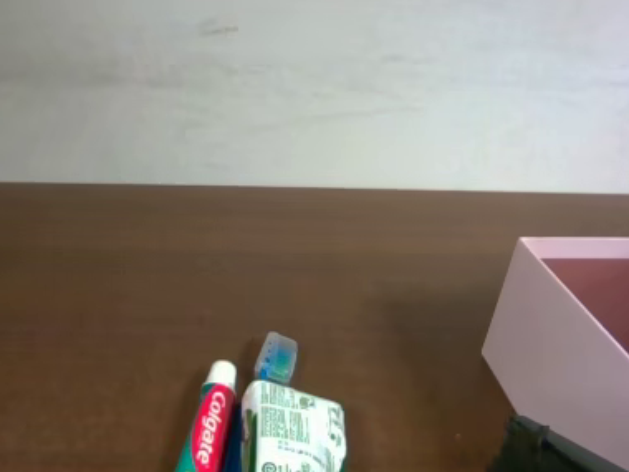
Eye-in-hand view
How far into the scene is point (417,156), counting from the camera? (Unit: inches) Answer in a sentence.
Its depth is about 24.8 inches.
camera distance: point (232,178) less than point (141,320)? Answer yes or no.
No
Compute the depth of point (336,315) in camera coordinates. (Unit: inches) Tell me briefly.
Roughly 16.4 inches from the viewpoint.
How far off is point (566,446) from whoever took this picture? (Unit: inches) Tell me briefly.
Roughly 3.3 inches from the viewpoint.
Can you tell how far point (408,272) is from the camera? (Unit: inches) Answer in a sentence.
That's 19.0 inches.
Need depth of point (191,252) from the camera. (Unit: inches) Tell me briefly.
Somewhere near 19.0 inches.
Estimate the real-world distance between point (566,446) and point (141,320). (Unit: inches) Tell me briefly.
Straight line: 13.6 inches.
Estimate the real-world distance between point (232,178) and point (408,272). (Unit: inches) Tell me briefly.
approx 9.6 inches
